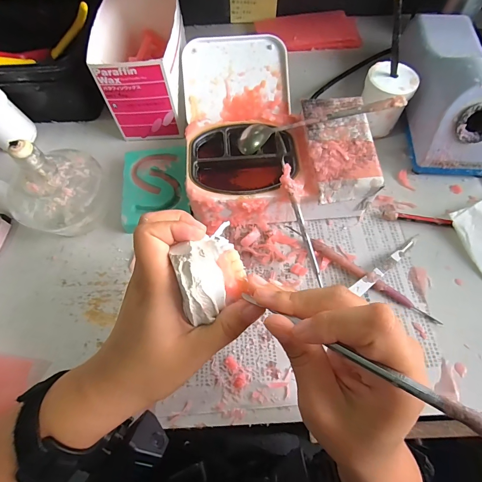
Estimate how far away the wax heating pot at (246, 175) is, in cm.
34.1
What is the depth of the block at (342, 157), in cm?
34.0
